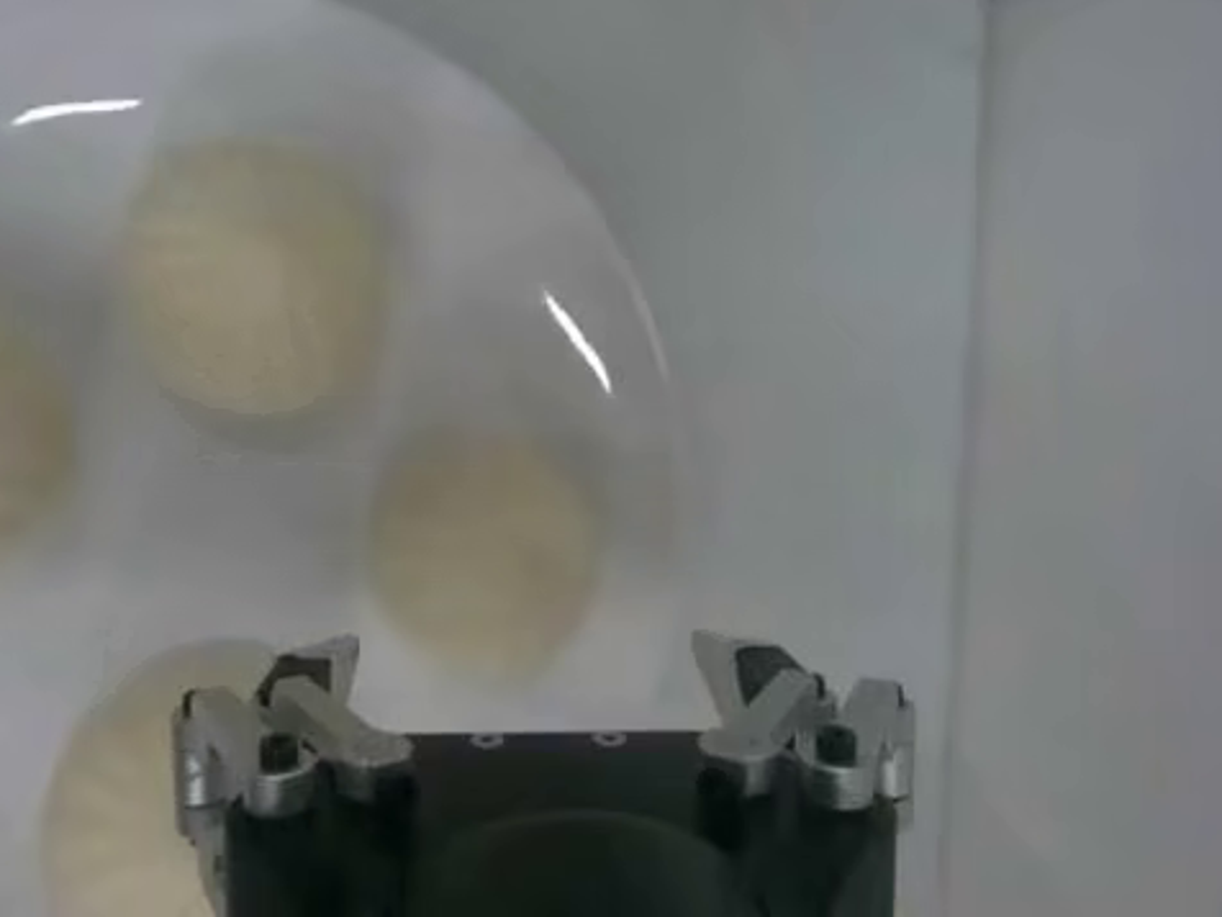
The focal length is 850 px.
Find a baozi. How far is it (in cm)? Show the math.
Position in the image: (483, 543)
Edges: (462, 675), (506, 432)
Apparent size = sqrt((506 - 462)**2 + (675 - 432)**2) = 247 px
Physical size ~ 8.7 cm
Distance from the camera = focal length * physical size / apparent size = 850 * 8.7 / 247 = 29.9 cm
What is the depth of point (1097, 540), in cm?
34.9
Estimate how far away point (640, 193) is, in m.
0.328
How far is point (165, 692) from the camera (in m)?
0.256
